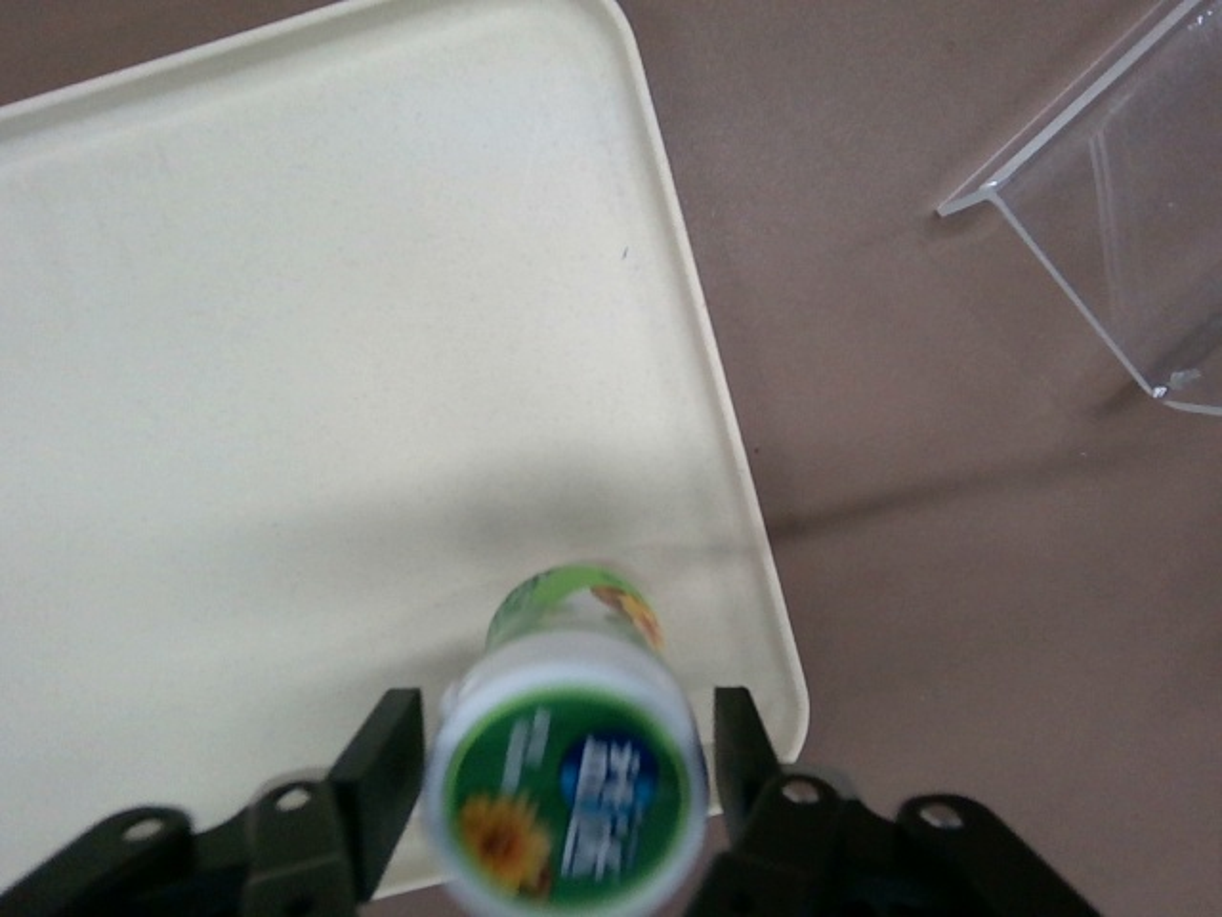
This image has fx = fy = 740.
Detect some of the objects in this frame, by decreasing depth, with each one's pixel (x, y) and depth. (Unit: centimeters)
- white tray: [325, 335], 22.9 cm
- clear acrylic container: [1117, 197], 22.3 cm

